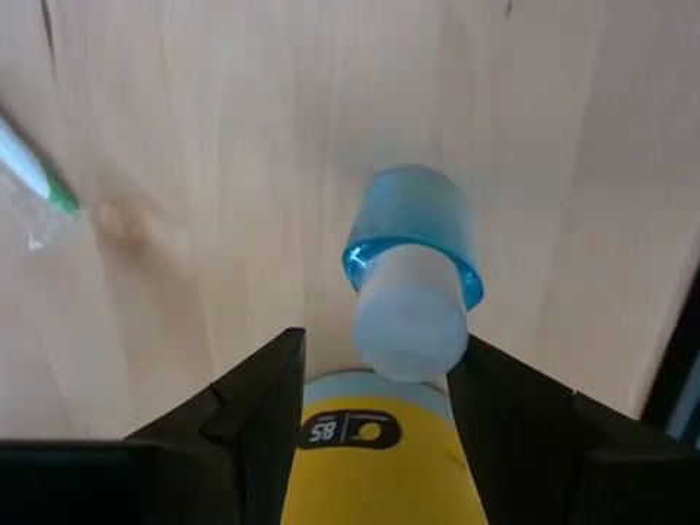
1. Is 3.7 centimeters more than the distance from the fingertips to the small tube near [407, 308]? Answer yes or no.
yes
